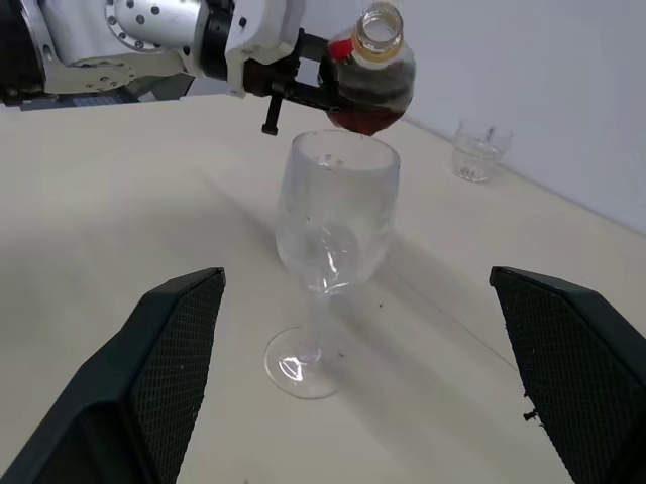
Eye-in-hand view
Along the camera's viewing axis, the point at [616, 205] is 586 millimeters out.
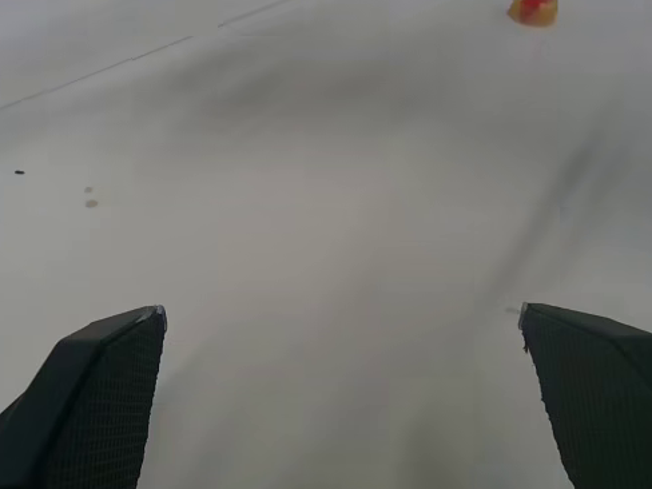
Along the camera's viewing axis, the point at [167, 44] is 291 millimeters out.
